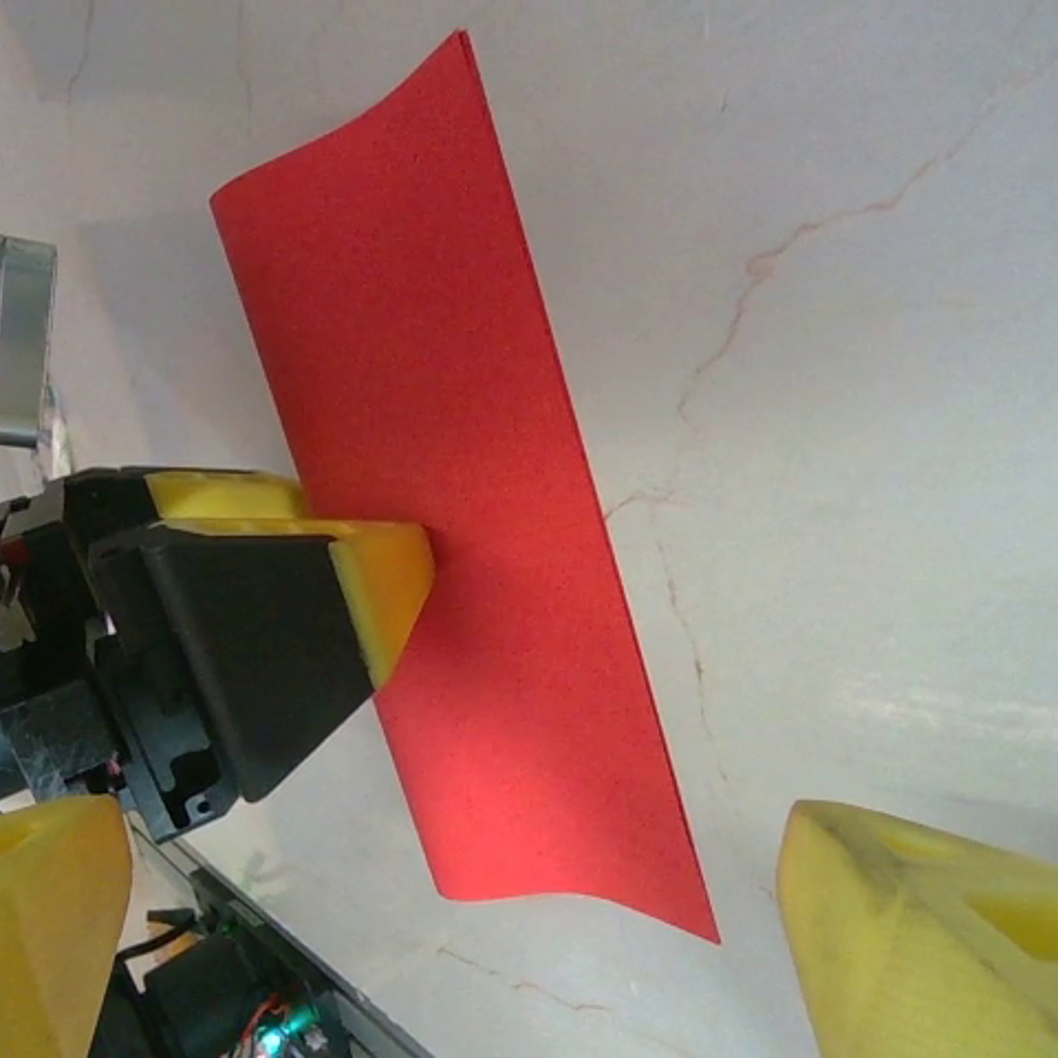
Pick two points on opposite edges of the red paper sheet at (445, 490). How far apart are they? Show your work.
Real size: about 20.2 cm
Opposite edges: (342, 128), (560, 891)
Size in pixels = sqrt((560 - 342)^2 + (891 - 128)^2) = 794 px
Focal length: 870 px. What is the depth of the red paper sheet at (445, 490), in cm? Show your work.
Depth = focal length * real size / size in pixels = 870 * 20.2 / 794 = 22.1 cm
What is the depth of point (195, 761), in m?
0.184
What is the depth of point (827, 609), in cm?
14.0
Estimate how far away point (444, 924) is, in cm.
30.2
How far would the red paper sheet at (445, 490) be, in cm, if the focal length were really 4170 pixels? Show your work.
Depth = focal length * real size / size in pixels = 4170 * 20.2 / 794 = 106.1 cm
